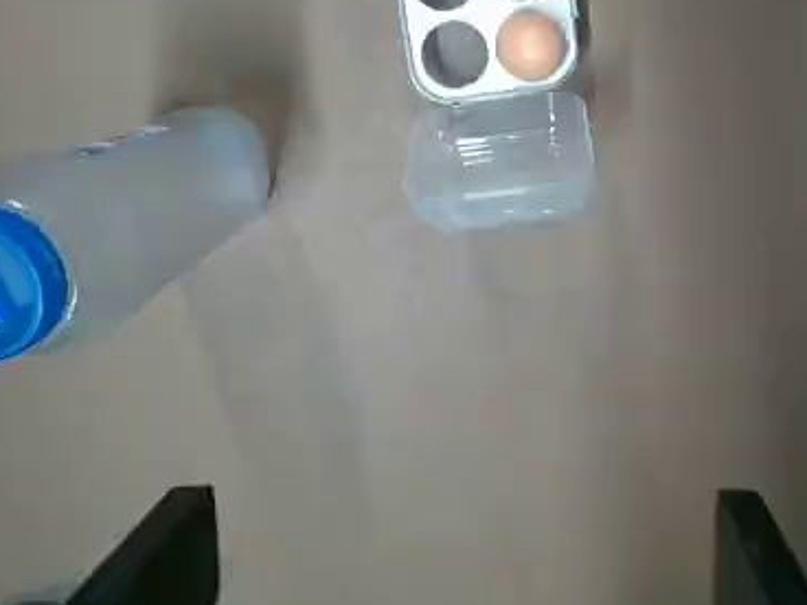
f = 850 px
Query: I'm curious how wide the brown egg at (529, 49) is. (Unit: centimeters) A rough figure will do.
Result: It measures about 4 cm.
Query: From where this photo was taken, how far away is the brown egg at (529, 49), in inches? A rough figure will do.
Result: I'd say 19 in.
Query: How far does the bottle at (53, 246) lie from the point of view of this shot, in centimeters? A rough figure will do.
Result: Roughly 34 cm from the viewpoint.
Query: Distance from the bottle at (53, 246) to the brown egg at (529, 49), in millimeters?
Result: 265 mm or so.
